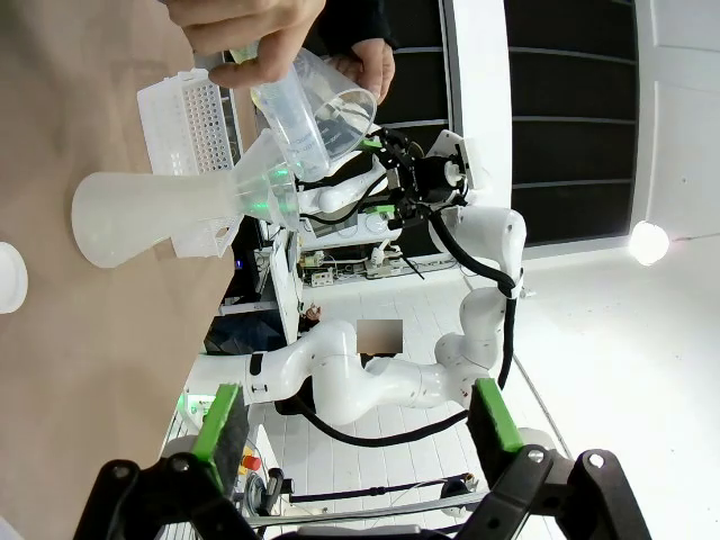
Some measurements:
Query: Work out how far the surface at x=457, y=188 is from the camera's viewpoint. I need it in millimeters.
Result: about 605 millimeters
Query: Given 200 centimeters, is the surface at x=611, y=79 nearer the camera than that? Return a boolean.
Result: false
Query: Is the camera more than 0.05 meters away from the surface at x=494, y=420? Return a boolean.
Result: true
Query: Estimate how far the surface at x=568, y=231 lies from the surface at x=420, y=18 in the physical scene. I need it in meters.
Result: about 3.145 meters
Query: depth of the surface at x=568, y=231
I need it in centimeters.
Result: about 472.9 centimeters
